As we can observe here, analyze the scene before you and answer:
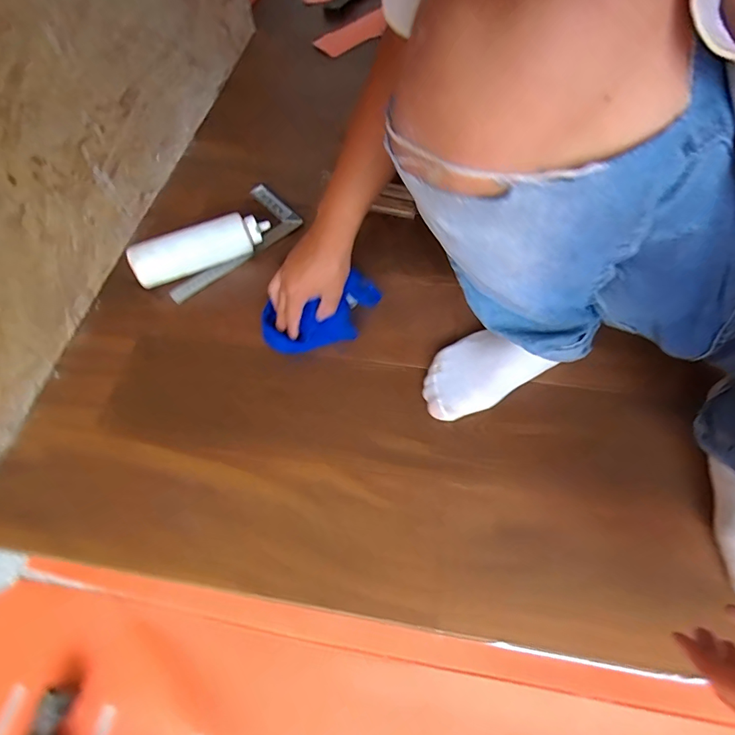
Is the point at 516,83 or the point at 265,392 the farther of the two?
the point at 265,392

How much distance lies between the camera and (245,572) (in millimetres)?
457

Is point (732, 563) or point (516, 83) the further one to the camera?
point (732, 563)

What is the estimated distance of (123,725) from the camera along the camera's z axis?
409 mm

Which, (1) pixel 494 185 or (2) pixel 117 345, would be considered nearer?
(1) pixel 494 185

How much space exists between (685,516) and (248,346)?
578mm

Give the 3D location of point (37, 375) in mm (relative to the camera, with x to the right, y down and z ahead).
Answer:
(-438, 10, 565)

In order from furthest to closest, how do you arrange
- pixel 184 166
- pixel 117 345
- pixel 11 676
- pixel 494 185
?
pixel 184 166
pixel 117 345
pixel 11 676
pixel 494 185

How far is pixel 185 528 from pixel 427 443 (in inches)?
11.78

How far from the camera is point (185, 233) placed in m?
0.637

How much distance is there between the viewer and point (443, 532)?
47.9cm

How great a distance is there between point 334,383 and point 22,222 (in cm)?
42.9

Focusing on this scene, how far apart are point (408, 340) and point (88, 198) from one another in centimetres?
50.2

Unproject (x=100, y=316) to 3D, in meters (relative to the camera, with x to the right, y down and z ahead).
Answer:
(-0.399, -0.077, 0.637)

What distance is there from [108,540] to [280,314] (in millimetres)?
331

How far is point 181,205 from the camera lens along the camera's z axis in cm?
81.5

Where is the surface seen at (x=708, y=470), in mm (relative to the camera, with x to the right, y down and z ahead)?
(398, 120, 498)

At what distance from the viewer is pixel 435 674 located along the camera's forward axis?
0.427 m

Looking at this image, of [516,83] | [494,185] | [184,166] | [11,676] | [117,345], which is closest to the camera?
[516,83]

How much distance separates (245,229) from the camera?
0.656 metres

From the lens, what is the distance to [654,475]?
503 mm

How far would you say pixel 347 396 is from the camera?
1.873 feet

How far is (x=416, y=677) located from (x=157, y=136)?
0.896 meters
